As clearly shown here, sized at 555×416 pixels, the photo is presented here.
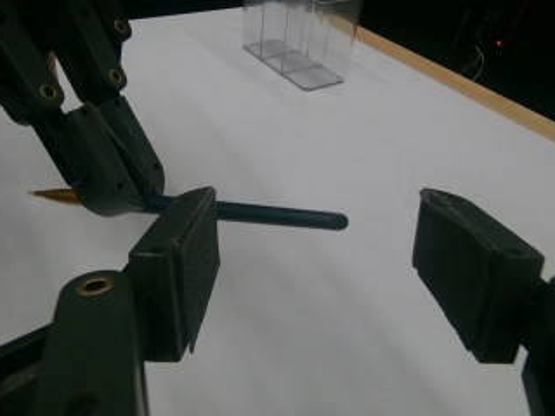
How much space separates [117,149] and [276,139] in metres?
0.190

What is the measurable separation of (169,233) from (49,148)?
0.287 feet

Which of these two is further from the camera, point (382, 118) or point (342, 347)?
point (382, 118)

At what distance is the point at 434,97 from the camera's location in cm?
40.9

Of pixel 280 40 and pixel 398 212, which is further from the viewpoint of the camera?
pixel 280 40

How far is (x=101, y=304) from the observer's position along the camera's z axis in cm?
6.0

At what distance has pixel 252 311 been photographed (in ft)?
0.658

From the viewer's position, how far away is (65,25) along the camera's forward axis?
0.454ft

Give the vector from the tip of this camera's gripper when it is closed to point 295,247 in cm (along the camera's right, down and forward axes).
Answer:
(0.0, 1.8, 12.3)

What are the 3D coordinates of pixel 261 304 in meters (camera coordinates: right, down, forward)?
(-0.009, 0.052, 0.204)

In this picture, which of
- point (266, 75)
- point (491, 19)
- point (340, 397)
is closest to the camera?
point (340, 397)

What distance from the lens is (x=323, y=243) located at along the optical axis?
23.9 cm

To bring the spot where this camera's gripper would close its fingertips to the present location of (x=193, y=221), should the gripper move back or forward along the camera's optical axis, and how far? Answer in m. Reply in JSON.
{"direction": "back", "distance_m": 0.035}

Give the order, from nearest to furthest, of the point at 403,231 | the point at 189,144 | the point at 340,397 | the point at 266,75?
the point at 340,397 → the point at 403,231 → the point at 189,144 → the point at 266,75

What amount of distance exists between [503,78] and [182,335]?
6.906 ft

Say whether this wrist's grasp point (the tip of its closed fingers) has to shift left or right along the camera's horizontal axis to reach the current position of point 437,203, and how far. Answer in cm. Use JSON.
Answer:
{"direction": "right", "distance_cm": 2.7}

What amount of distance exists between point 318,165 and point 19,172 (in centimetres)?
21.0

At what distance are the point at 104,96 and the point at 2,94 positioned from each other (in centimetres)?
3.4

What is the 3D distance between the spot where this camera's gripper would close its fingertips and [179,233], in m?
0.051

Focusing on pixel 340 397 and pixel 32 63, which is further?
pixel 340 397

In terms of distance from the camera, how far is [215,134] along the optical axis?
315mm

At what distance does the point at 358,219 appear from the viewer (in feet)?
0.850

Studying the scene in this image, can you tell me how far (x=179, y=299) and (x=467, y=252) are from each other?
58mm

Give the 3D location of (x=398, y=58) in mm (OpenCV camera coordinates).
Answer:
(173, -216, 535)

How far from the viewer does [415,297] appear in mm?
216

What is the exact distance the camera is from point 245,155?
29.8 centimetres

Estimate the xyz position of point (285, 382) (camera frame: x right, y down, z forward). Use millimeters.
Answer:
(4, 81, 176)
